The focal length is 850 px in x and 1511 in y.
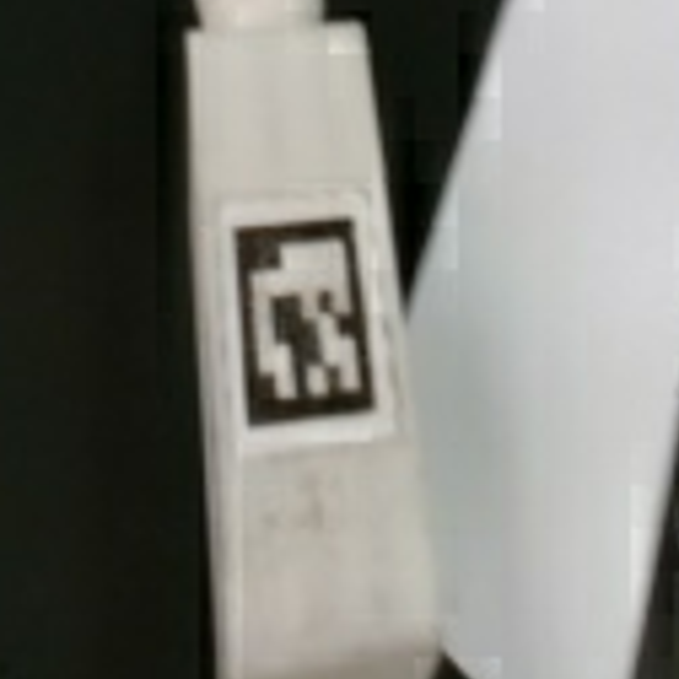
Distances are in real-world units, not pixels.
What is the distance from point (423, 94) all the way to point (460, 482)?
0.172 feet

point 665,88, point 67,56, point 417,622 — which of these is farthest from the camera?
point 665,88

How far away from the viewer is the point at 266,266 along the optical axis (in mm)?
134

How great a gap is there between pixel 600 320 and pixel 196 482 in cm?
8.5

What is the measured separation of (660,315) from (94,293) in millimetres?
115

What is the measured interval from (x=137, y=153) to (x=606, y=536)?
0.330ft

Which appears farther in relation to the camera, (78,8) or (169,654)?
(78,8)

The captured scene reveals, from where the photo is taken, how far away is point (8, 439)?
0.489 feet

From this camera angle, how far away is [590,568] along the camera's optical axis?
0.160 metres

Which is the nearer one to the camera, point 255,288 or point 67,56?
point 255,288

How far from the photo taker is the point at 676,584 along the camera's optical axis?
6.38 inches

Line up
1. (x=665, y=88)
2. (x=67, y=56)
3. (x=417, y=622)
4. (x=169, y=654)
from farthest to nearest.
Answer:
(x=665, y=88)
(x=67, y=56)
(x=169, y=654)
(x=417, y=622)

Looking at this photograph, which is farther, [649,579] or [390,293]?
[649,579]

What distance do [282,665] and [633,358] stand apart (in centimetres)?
9.3

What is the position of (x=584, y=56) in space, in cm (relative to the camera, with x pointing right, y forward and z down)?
(5.7, 19.7, -3.7)

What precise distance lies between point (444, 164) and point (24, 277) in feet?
0.281

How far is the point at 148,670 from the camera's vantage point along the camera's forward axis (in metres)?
0.142

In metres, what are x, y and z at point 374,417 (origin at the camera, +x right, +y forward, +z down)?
(0.005, 0.128, 0.007)

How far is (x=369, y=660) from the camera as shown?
4.67 inches

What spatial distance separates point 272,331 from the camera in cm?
13.0

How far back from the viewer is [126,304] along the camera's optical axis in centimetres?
16.0

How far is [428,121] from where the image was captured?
0.605 ft

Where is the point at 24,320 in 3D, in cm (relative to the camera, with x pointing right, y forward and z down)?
(-5.8, 15.6, -0.2)
